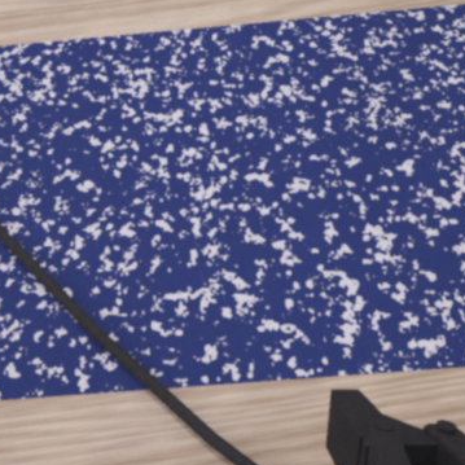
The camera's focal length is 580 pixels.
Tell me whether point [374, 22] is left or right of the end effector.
Right

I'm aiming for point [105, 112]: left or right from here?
Left

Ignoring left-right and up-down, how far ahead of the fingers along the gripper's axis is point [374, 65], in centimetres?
Approximately 20.3 centimetres

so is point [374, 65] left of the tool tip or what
No

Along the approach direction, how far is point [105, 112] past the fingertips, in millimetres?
Approximately 191 millimetres

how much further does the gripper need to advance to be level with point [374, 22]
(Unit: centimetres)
Approximately 22.7 centimetres

